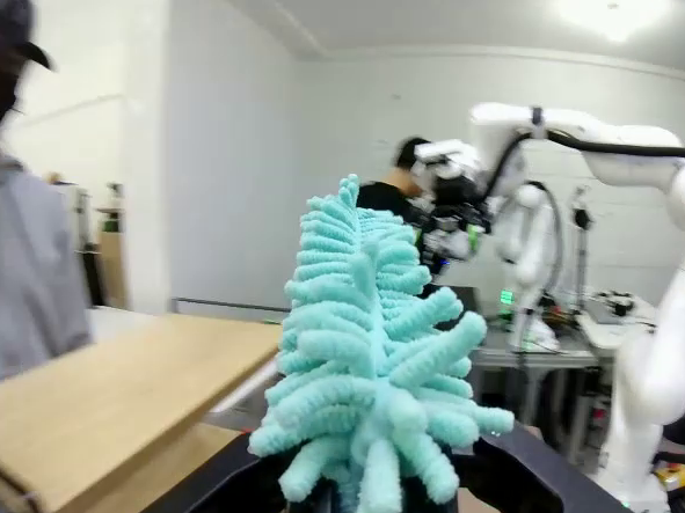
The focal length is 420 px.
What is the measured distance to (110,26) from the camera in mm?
2177

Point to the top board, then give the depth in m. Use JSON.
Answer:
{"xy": [107, 395], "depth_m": 0.295}

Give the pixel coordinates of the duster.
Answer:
[367,378]

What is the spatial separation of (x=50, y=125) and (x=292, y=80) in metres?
2.01

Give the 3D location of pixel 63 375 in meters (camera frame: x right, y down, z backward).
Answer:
(-0.260, 0.112, -0.321)

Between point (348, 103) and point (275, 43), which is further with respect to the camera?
point (348, 103)

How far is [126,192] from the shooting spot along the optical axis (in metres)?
1.88

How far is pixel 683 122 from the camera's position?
264.4cm

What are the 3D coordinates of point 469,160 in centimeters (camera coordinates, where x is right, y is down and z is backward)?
(23.6, -17.8, -74.2)

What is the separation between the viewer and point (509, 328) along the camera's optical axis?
2.05 metres

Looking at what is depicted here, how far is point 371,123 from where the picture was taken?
3.38 metres

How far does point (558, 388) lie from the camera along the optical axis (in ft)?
5.63

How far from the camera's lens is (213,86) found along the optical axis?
2199mm

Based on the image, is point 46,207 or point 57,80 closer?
point 46,207

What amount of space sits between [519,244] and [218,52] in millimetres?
2141

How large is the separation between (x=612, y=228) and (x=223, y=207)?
9.802ft

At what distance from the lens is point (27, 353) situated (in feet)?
1.59

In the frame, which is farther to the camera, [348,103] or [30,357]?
[348,103]

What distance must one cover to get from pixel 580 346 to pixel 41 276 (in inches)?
76.40
